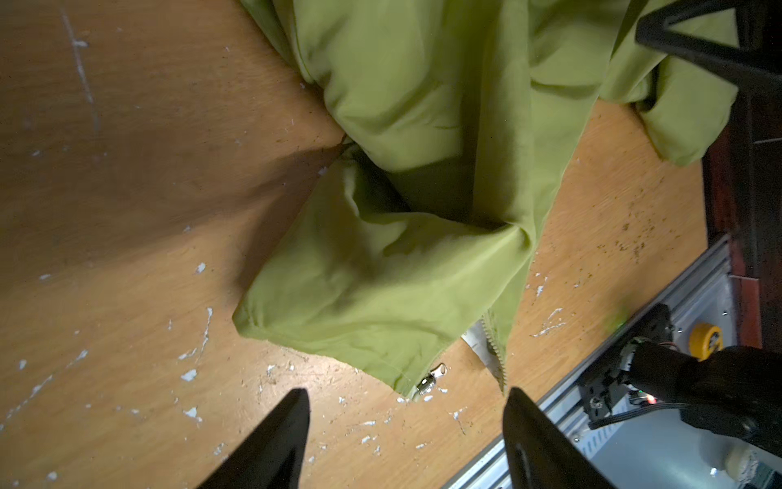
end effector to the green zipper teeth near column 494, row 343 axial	5.5 in
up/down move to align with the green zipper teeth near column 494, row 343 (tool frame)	4.3 in down
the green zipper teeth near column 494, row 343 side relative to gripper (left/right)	right
